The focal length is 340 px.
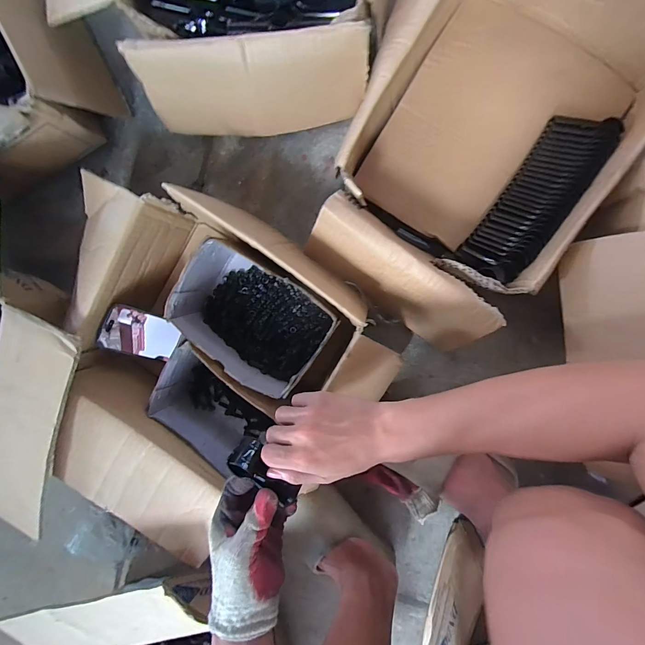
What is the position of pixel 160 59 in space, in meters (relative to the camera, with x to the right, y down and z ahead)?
(-0.199, -0.323, 0.417)

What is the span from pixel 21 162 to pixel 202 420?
469mm

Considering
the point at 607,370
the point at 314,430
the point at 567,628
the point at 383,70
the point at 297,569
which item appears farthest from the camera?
the point at 297,569

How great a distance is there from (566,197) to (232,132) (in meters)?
0.48

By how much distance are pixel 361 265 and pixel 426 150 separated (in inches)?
7.40

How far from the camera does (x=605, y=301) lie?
380 mm

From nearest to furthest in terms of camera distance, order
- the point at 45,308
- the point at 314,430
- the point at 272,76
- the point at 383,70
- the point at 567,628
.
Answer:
the point at 567,628, the point at 314,430, the point at 383,70, the point at 272,76, the point at 45,308

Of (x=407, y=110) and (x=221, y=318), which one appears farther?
(x=221, y=318)

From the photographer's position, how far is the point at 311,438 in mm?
335

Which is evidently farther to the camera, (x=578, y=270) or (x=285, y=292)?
(x=285, y=292)

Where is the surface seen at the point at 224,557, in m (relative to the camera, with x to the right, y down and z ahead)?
(-0.100, 0.238, 0.344)

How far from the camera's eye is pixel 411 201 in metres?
0.47

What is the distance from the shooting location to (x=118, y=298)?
0.48 meters

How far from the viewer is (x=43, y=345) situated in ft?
1.49

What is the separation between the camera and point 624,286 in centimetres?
36.3

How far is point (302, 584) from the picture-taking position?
24.83 inches

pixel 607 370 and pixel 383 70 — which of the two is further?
pixel 383 70

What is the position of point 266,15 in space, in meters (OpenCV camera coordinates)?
(-0.069, -0.376, 0.415)

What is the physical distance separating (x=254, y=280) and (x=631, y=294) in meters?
0.47

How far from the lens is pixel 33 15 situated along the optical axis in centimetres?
45.5

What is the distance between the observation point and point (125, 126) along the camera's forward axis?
541mm

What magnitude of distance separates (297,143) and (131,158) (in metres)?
0.27

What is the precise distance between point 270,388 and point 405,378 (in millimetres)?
222
